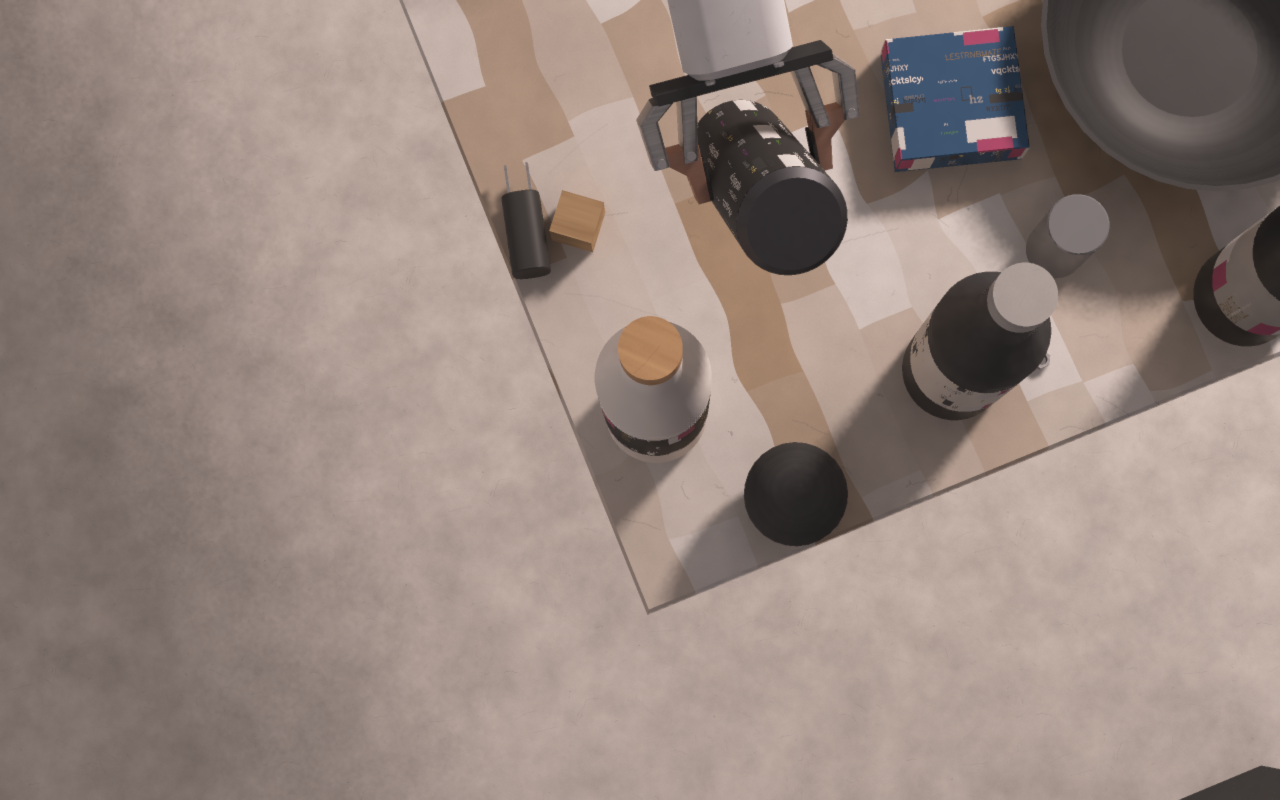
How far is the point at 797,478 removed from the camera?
1.032 m

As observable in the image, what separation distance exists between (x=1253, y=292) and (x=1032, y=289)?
197 millimetres

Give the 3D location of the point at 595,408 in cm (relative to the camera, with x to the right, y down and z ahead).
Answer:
(-2.6, 0.5, 109.8)

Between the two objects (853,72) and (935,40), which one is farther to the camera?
(935,40)

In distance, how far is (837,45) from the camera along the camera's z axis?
3.688 ft

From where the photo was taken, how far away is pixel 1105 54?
1.114 m

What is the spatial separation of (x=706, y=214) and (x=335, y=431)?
0.934m

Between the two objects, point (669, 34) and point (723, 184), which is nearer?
point (723, 184)

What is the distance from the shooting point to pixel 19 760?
1.924 metres

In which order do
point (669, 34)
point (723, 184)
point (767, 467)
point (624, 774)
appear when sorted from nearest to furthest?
point (723, 184) < point (767, 467) < point (669, 34) < point (624, 774)

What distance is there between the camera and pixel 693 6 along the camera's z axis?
34.58 inches

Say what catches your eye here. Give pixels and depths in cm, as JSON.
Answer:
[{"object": "bottle", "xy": [654, 389], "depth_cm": 89.7}, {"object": "cylinder", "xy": [1068, 235], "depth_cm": 103.8}]

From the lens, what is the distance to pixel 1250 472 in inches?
76.26

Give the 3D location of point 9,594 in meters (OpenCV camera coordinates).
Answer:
(-0.653, 0.202, 1.947)

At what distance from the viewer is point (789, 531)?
1038 millimetres

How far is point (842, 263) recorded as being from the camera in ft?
3.629

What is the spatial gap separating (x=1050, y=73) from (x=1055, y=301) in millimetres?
248

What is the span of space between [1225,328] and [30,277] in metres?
1.347
